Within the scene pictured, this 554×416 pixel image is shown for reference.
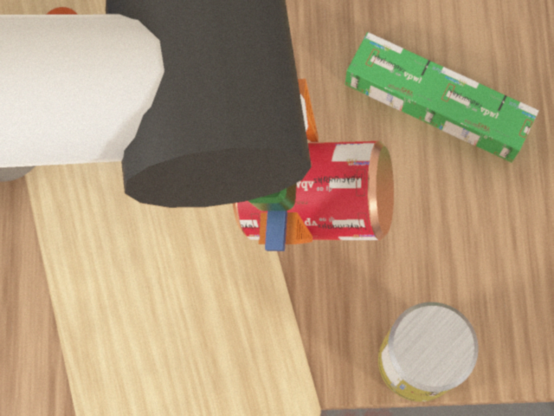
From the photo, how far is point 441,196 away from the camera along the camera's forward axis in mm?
977

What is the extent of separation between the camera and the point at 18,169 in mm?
967

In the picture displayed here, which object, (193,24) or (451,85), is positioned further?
(451,85)

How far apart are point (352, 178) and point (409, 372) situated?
19.0cm

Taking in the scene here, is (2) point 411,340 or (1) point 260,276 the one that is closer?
(2) point 411,340

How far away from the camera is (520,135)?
0.951 meters

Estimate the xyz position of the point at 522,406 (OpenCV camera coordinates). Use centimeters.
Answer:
(44.5, 36.0, 183.7)

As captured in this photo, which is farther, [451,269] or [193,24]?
[451,269]

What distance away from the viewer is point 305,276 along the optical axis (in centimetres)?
95.8

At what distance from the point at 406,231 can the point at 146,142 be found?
1.626 feet

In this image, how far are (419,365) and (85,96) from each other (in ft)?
1.396

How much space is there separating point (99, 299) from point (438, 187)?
1.116 ft

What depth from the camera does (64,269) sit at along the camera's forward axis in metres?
0.961

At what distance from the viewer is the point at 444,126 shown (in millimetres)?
981

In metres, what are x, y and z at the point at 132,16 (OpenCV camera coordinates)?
(-0.076, -0.100, 0.532)

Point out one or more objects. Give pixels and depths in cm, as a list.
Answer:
- box (440, 97): 96.3 cm

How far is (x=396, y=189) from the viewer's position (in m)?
0.979

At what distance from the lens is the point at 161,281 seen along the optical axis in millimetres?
956
